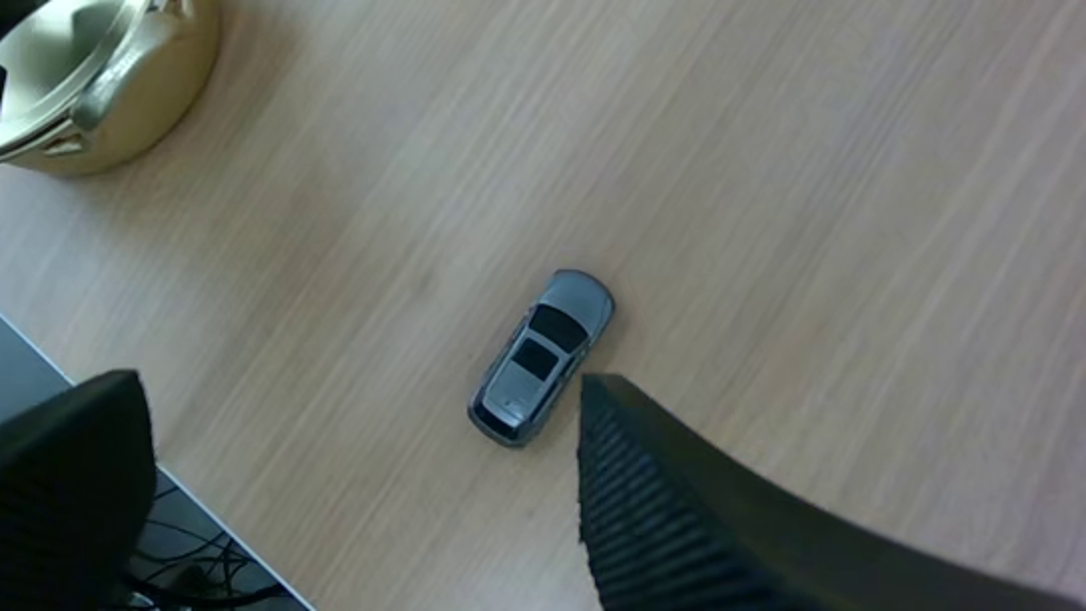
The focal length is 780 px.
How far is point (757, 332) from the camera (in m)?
0.27
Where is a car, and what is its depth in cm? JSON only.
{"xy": [520, 388], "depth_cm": 26.6}
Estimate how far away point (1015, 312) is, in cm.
25.6
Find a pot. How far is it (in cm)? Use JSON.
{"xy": [108, 64], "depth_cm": 28.6}
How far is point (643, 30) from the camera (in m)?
0.32
